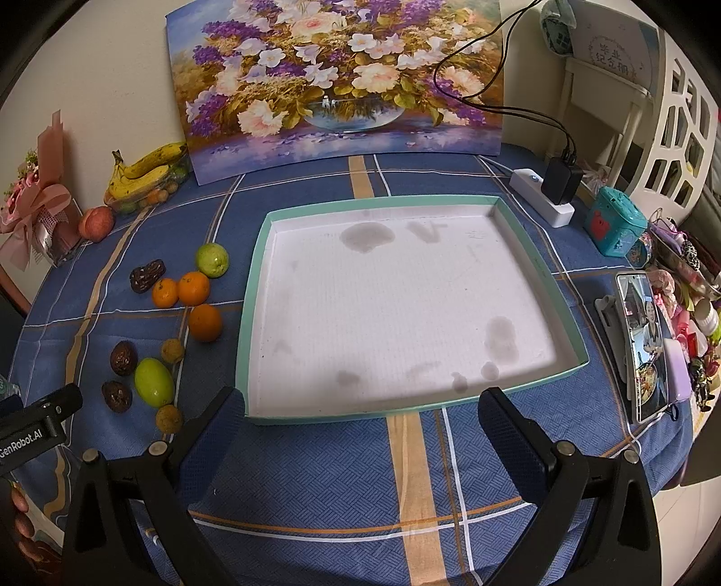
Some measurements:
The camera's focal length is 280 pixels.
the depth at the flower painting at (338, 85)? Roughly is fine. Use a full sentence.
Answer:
From where the picture was taken, the flower painting at (338, 85) is about 338 mm away.
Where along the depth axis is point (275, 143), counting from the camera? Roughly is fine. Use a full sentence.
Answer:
In camera coordinates, point (275, 143) has a depth of 397 mm.
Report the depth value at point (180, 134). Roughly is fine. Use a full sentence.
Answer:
The distance between the camera and point (180, 134) comes out to 401 mm.
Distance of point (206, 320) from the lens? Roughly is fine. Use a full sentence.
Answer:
The distance between the lens and point (206, 320) is 225 mm.
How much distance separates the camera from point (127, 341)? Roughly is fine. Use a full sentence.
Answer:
The camera is separated from point (127, 341) by 242 mm.
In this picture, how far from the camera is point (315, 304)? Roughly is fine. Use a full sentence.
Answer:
Looking through the camera, point (315, 304) is about 255 mm away.
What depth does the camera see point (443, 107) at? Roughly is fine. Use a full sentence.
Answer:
The distance between the lens and point (443, 107) is 366 mm.
